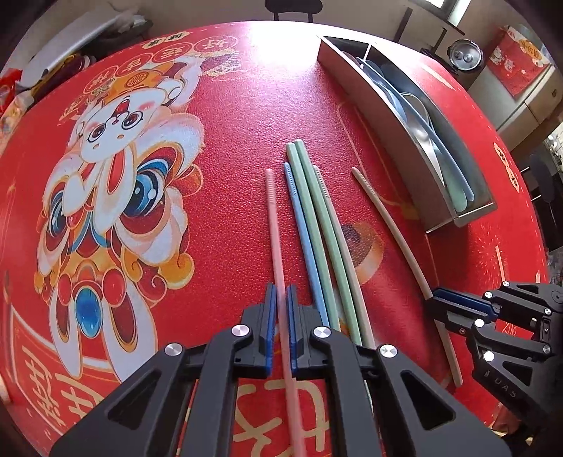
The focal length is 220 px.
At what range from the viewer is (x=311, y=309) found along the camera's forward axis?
0.321 feet

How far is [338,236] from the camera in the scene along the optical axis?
141 mm

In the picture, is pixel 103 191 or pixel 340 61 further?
pixel 340 61

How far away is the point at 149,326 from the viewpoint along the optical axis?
0.115m

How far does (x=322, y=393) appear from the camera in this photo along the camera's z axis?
11.1cm

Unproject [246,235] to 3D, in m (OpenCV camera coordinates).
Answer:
(-0.021, 0.001, 0.141)

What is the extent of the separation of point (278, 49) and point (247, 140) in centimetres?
20.4

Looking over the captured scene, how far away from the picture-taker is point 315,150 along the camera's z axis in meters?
0.168

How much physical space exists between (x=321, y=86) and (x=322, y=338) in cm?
24.6

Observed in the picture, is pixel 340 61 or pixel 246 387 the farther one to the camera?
pixel 340 61

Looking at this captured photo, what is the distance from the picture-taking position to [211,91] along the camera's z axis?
0.610 feet

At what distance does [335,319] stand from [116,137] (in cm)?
25.5

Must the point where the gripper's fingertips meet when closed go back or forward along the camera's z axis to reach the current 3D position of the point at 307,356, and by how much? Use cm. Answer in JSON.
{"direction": "back", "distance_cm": 6.0}

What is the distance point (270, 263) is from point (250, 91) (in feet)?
0.582

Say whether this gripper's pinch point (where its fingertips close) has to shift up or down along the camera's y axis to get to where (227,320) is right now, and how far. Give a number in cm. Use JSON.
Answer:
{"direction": "down", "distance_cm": 1.8}

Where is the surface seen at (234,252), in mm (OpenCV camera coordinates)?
(-29, 12, 136)

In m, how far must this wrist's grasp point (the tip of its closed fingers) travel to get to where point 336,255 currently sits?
0.043

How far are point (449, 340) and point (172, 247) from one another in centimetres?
22.7

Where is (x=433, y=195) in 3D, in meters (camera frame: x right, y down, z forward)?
(0.117, -0.029, 0.133)

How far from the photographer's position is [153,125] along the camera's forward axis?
0.166 meters

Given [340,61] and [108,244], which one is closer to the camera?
[108,244]

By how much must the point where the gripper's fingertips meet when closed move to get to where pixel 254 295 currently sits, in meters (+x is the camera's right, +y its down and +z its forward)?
(-0.015, 0.003, -0.002)

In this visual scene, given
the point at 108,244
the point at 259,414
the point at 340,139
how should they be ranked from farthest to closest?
the point at 340,139
the point at 108,244
the point at 259,414

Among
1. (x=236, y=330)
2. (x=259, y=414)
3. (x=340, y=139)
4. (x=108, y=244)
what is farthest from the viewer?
(x=340, y=139)

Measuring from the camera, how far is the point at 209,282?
129 millimetres

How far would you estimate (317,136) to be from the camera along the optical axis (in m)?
0.174

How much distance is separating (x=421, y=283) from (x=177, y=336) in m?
0.176
